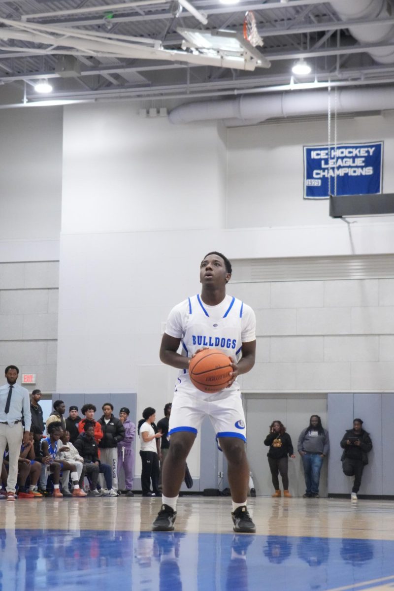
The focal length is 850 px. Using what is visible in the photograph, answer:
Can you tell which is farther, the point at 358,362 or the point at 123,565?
the point at 358,362

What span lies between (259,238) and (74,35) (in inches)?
289

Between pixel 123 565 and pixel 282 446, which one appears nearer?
pixel 123 565

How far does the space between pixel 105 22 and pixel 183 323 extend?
12.4 m

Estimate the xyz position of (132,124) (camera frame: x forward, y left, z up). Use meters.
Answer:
(22.17, 1.67, 4.45)

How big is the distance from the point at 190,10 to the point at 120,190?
7056mm

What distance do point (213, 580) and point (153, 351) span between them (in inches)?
699

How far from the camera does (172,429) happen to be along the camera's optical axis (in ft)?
20.1

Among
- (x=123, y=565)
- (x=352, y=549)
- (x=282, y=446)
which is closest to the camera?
(x=123, y=565)

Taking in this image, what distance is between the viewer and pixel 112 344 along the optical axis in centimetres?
2144

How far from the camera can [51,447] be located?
15.7 metres

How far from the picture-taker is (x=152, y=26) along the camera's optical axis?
19.4m

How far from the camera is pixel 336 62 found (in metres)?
20.2

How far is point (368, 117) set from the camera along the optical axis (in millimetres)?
21156

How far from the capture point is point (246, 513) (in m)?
6.14

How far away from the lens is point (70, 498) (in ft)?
46.3

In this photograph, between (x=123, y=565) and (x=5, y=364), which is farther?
(x=5, y=364)

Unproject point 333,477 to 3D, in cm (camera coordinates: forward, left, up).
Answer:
(2005, -321, -430)

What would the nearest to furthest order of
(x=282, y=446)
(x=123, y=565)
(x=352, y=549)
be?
1. (x=123, y=565)
2. (x=352, y=549)
3. (x=282, y=446)

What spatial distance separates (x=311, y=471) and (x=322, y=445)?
0.66m

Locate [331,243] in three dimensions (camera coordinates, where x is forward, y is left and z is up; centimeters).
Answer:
(2055, -325, 125)

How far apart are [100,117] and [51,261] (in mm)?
4039

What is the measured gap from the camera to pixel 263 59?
15.6m
